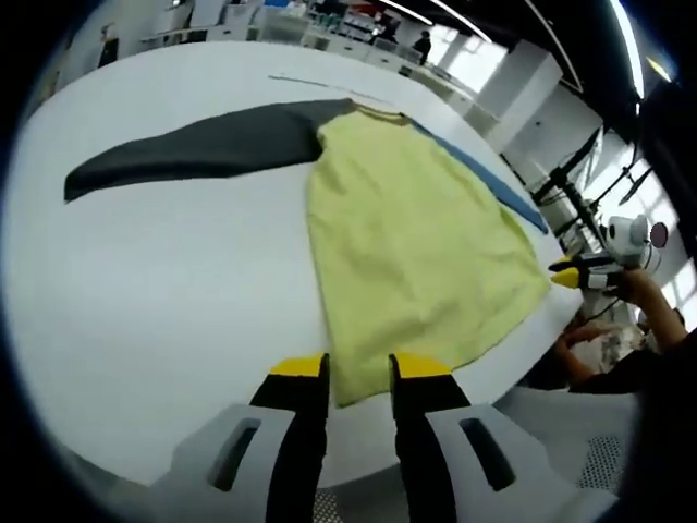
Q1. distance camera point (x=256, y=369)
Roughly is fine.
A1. Approximately 11 centimeters

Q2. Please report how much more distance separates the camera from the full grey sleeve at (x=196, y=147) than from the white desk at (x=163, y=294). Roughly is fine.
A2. Approximately 6 centimeters

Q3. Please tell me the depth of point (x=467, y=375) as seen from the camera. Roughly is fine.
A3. Approximately 16 centimeters

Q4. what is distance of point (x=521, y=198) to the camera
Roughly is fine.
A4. Approximately 47 centimeters

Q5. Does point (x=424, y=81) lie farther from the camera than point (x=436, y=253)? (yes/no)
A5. Yes

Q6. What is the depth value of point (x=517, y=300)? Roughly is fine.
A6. Approximately 23 centimeters

